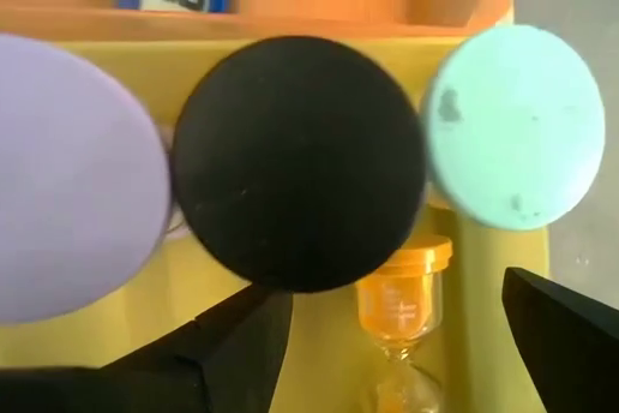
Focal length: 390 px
Could you tell me how far apart the lavender cap at [60, 180] and the mint cap at [518, 126] really are? Roughly is fine. Don't use digits.
Answer:
Eight centimetres
width check, the black cap at [296, 162] vs 6 centimetres: is it wider
Write 1 for yes and 0 for no.
Answer:
0
Between the small orange hourglass and the lavender cap at [60, 180], which is nearer the lens?
Answer:
The lavender cap
